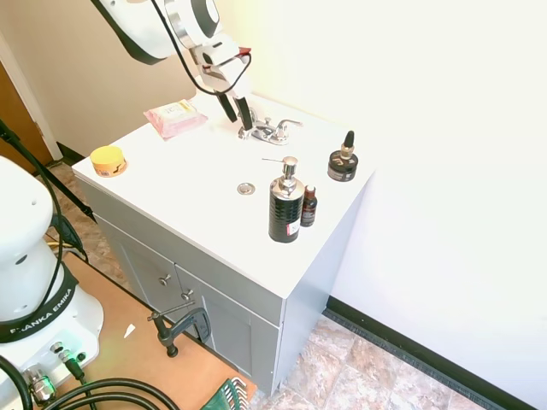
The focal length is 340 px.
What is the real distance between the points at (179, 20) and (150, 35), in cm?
6.2
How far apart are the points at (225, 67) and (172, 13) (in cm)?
13.9
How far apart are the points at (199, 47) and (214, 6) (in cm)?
8.9
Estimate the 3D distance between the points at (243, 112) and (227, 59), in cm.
12.7
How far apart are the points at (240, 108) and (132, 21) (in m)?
0.27
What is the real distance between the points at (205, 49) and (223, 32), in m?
0.06
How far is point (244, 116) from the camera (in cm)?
78.8
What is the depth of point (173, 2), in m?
0.58
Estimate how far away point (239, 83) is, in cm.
70.4
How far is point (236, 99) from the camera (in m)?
0.75
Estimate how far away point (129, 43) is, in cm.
60.9
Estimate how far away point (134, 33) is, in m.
0.60
